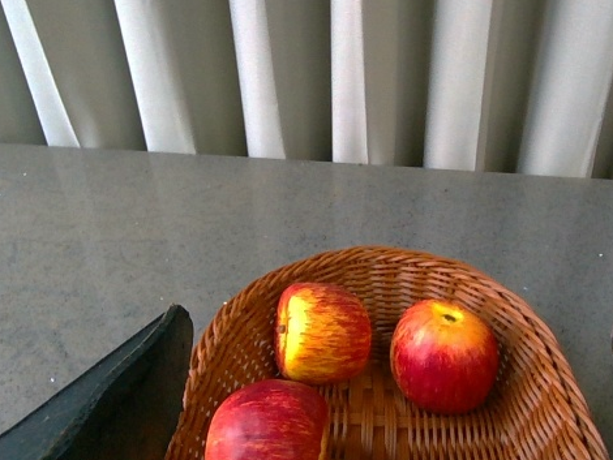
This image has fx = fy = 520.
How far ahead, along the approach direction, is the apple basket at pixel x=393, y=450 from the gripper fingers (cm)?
13.1 centimeters
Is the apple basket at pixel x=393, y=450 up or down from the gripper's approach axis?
down
